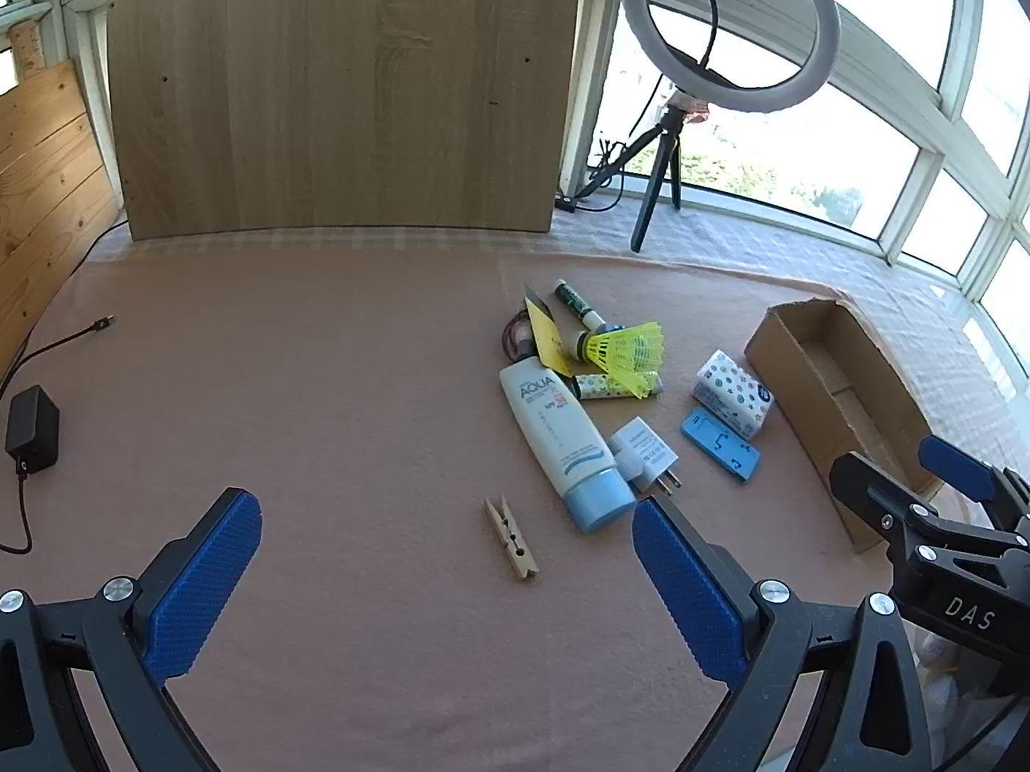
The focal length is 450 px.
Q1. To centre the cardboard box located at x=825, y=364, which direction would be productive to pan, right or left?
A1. right

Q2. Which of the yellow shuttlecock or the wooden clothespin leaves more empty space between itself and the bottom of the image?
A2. the yellow shuttlecock

